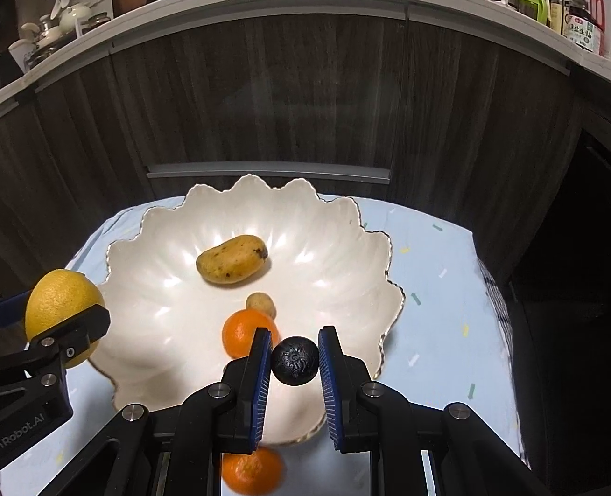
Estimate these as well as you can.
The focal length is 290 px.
**Determine whether pixel (379, 216) is positioned at a distance of less than 20 centimeters from the camera.**
no

**Give me the range from the camera to pixel (80, 403). No need to be exact.**
around 19 centimeters

**What is the depth value of pixel (256, 94)? No need to be exact.**
around 48 centimeters

**How far away does pixel (191, 229) sit from the point where this was shot? No need to be exact.**
around 31 centimeters

**Which object, pixel (58, 326) or pixel (271, 80), has more distance to the camera?**
pixel (271, 80)

**Distance from camera to pixel (289, 378): does it exceed 20 centimeters?**
no

